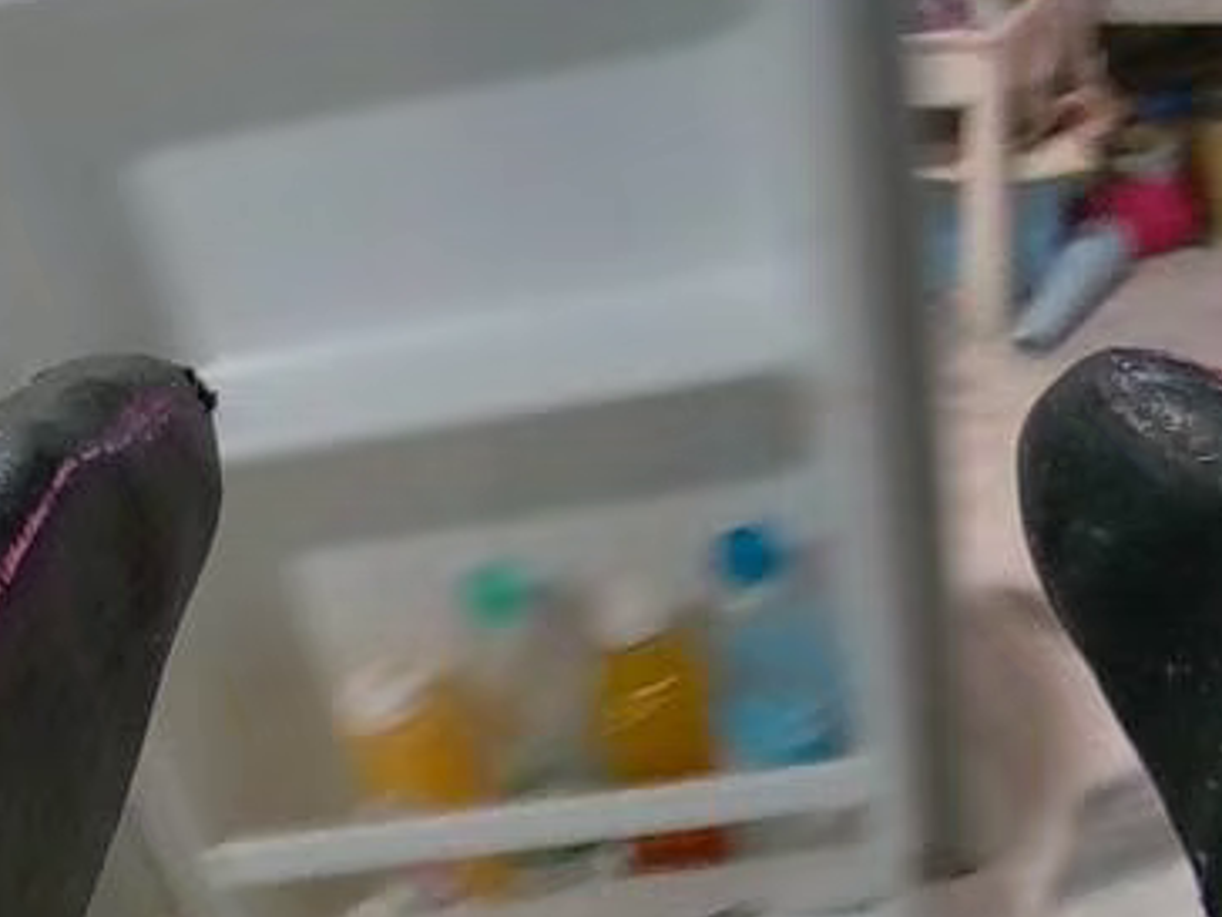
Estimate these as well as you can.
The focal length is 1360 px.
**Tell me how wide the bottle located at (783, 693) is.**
0.051 m

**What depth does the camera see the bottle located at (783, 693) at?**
0.628 m

